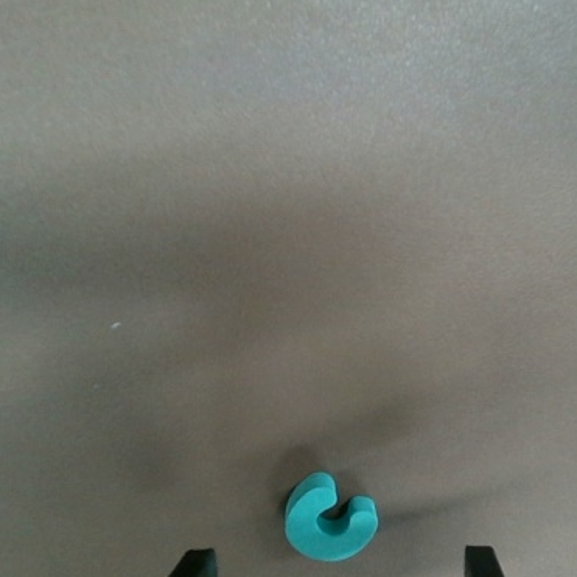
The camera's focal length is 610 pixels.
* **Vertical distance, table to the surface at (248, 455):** 0.00 meters
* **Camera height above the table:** 0.15 meters
